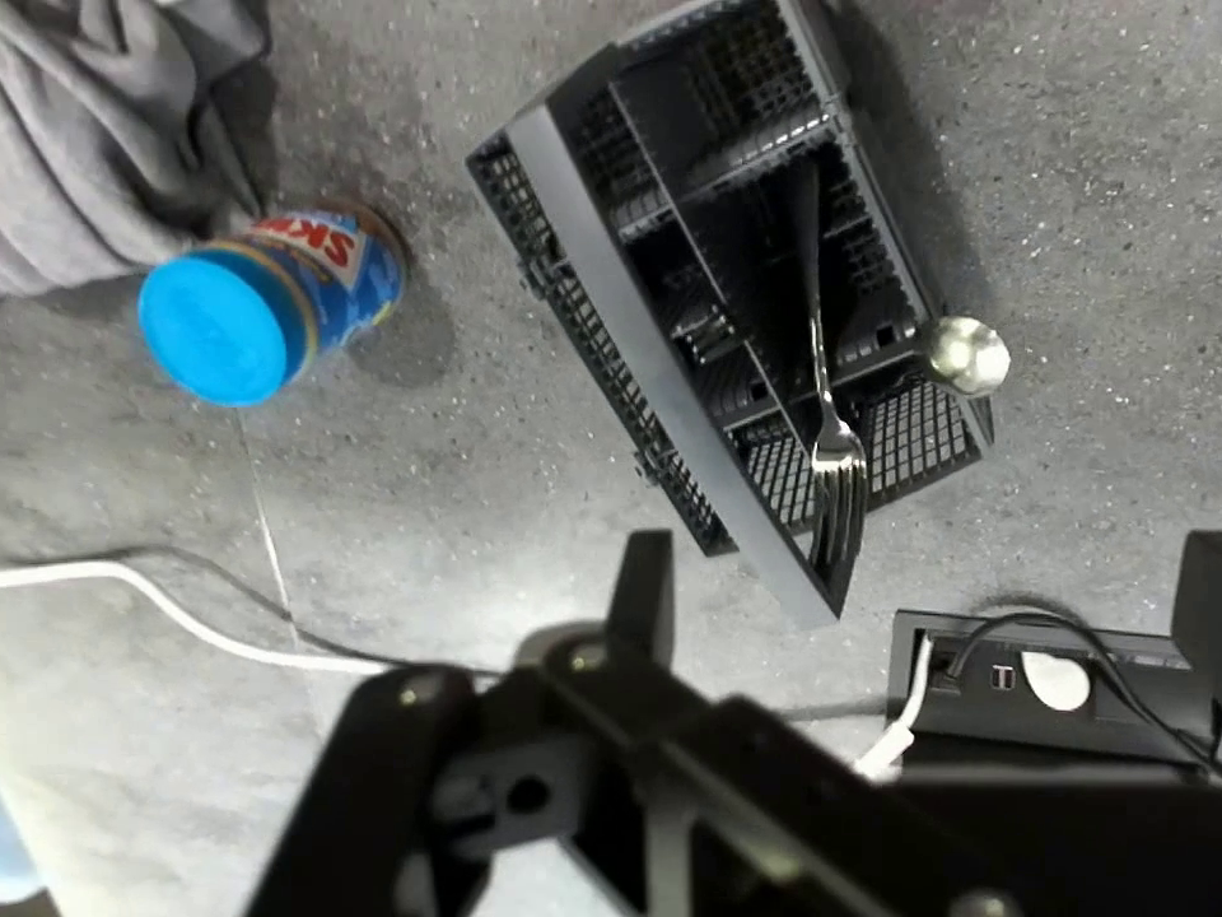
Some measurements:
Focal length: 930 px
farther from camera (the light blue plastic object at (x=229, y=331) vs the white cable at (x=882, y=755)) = The white cable.
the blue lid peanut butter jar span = 5 in.
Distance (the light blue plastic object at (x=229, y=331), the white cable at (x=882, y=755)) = 18 in.
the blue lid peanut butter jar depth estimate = 17 in.
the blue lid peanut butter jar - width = 3 in.
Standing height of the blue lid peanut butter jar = 5 in.
